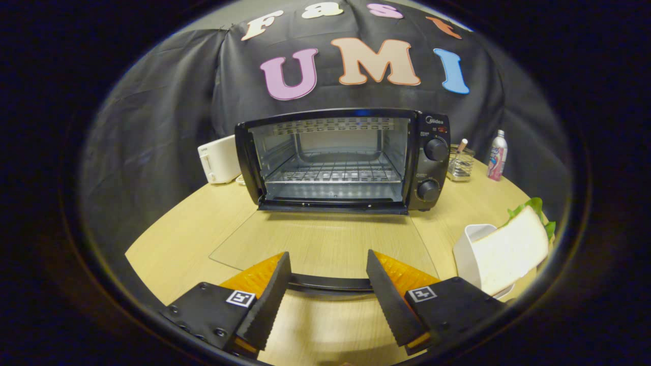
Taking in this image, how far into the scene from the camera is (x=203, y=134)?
66.2 cm

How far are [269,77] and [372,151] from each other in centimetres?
64.3

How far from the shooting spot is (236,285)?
0.253 feet

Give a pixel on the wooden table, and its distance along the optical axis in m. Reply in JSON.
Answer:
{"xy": [193, 229], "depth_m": 0.283}

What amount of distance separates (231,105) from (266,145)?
27.41 inches

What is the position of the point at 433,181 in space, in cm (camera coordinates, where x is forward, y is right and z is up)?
(22.3, 16.1, 1.4)

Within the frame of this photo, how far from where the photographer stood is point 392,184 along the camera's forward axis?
0.285 meters

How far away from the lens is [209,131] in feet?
2.286

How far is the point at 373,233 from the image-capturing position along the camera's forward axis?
9.87 inches

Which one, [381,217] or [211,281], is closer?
[211,281]

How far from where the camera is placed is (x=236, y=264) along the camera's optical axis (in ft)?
0.673

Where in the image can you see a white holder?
(470, 248)

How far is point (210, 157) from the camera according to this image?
1.421 ft

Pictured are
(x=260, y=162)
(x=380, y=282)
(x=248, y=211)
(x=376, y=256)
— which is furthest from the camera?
(x=248, y=211)

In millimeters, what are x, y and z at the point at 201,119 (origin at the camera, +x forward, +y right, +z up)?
(614, -689, 435)

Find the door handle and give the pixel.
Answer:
(330, 283)

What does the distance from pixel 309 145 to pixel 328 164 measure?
89mm

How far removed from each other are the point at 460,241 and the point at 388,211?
0.129m

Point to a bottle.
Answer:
[497, 155]

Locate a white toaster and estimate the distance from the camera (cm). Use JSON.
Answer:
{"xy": [218, 161], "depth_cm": 45.2}

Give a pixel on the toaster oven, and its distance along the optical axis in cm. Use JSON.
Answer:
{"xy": [342, 158], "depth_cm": 44.6}

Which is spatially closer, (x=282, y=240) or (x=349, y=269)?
(x=349, y=269)

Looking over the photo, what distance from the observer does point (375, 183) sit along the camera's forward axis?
306 millimetres
